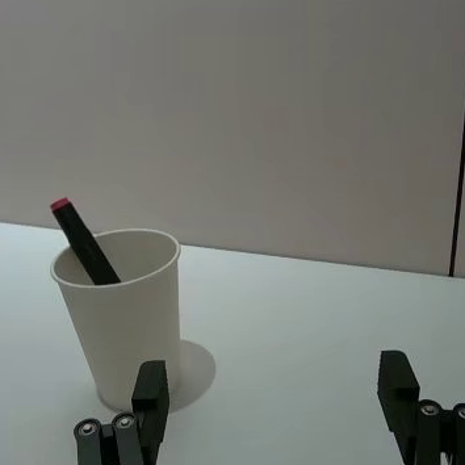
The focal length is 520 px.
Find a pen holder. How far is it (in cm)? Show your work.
Position in the image: (125, 325)
Edges: (73, 321), (179, 318)
Apparent size = √((179 − 73)² + (321 − 318)²) = 106 px
True size ≈ 7.2 cm
Distance from the camera = focal length × true size / apparent size = 520 × 7.2 / 106 = 35.3 cm
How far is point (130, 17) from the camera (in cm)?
53.6
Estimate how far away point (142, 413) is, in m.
0.146
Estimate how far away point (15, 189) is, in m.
0.696
